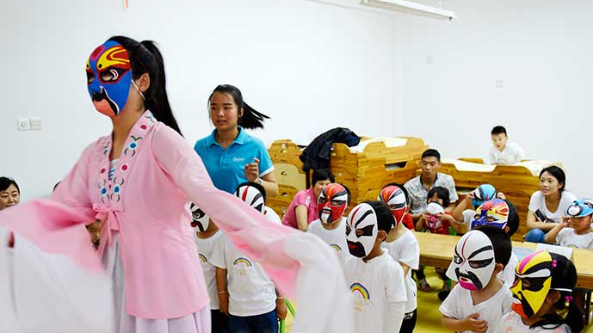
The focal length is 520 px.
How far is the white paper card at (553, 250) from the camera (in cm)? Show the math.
Edge pixels: (537, 244), (572, 255)
Actual size ≈ 25.1 cm
Size in the image = sqrt((572 - 537)^2 + (255 - 244)^2) = 37 px
Depth = focal length * actual size / size in the image = 520 * 25.1 / 37 = 352.8 cm
